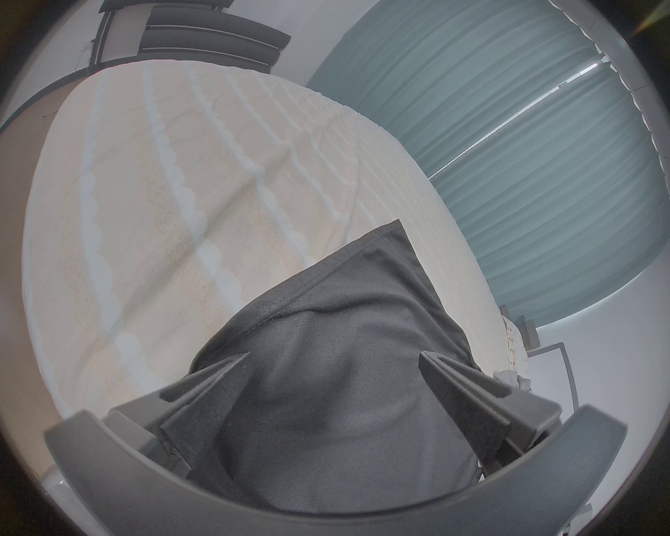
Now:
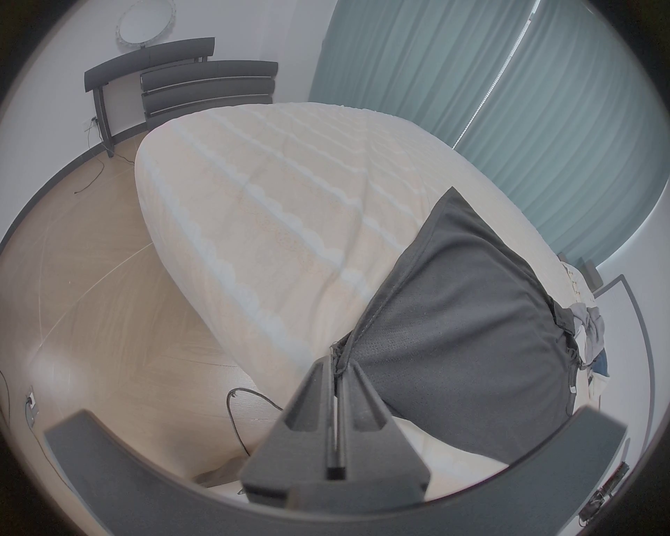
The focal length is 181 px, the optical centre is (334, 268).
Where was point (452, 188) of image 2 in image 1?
[397, 222]
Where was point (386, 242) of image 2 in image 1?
[218, 295]
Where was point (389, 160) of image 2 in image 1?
[324, 164]
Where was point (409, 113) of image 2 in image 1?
[399, 130]
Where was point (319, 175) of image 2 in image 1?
[184, 164]
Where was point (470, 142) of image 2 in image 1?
[448, 178]
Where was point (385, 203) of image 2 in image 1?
[263, 225]
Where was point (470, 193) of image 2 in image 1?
[424, 230]
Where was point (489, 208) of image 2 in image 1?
[440, 253]
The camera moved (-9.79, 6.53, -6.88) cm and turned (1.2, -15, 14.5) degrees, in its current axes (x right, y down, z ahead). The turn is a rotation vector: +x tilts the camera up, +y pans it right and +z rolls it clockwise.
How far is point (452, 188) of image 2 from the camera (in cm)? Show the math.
Match in image 1: (397, 222)
Lens distortion: too large to triangulate
Depth by eye ≈ 33.0 cm
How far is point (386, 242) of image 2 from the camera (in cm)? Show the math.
Match in image 1: (218, 295)
Lens distortion: too large to triangulate
Depth by eye ≈ 19.4 cm
